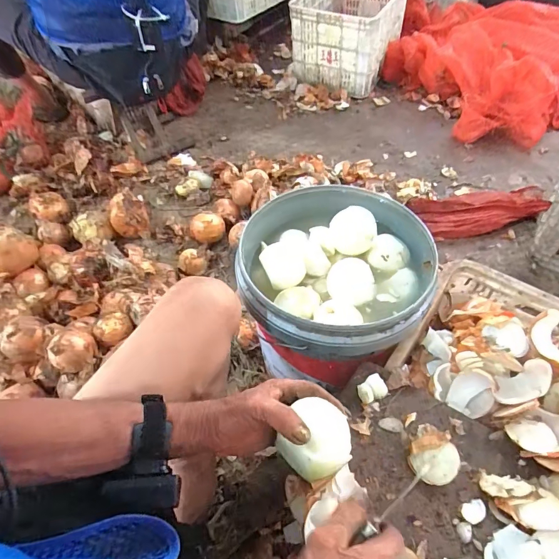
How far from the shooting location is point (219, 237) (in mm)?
1054

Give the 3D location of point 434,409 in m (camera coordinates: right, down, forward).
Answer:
(0.209, 0.176, 0.494)

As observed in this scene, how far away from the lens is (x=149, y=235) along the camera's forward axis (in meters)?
1.111

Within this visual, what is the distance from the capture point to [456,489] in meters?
0.435

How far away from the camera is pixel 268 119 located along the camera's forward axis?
1.487m

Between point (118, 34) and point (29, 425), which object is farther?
point (118, 34)

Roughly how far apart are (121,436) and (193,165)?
106.6cm

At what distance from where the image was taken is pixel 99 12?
997 millimetres

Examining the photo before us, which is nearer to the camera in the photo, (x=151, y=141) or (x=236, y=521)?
(x=236, y=521)

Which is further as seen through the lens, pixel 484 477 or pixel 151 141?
pixel 151 141

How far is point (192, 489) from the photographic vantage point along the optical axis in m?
0.548

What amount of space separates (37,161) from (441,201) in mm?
1265

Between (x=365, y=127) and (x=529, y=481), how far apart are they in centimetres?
127.9

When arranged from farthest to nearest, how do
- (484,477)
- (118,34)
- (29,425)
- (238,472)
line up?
(118,34)
(238,472)
(484,477)
(29,425)

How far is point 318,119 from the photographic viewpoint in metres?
1.483

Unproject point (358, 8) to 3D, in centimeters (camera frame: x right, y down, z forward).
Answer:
(36.5, -123.5, 178.5)

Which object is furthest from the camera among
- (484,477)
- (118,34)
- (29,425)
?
(118,34)

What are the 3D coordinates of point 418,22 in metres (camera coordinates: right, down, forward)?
(0.664, -1.218, 1.832)

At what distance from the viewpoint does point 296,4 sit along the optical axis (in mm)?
1434

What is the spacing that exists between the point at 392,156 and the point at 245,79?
0.743 meters

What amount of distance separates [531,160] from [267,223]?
3.416 ft

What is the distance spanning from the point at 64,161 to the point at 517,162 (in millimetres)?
1459

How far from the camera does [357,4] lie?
1.770m
